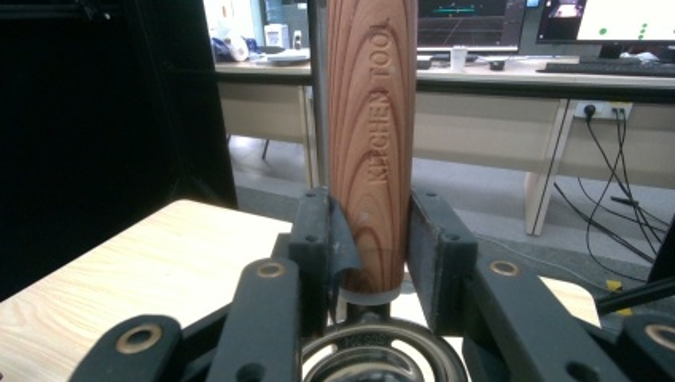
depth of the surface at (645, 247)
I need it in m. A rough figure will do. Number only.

1.6

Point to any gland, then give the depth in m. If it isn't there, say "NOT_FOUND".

NOT_FOUND

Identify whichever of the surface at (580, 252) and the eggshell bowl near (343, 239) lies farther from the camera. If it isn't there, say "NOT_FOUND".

NOT_FOUND

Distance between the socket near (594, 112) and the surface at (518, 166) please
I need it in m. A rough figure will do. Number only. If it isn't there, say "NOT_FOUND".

0.3

